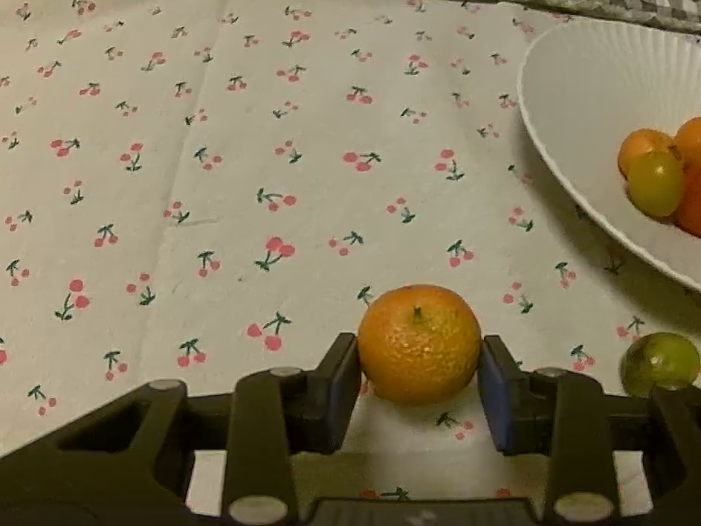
If a cloth is pulled across the picture starting from the left edge, which gets covered first: the green fruit at (660,359) or the yellow fruit at (417,335)?
a) the yellow fruit
b) the green fruit
-> a)
After a horizontal mirror of the image, is the yellow fruit at (417,335) found to the left or right of the green fruit at (660,359)?
a) left
b) right
-> b)
To reach the white ribbed plate at (590,80) from the image centre, should the gripper move away from or towards the image's left edge?
a) towards
b) away from
-> b)
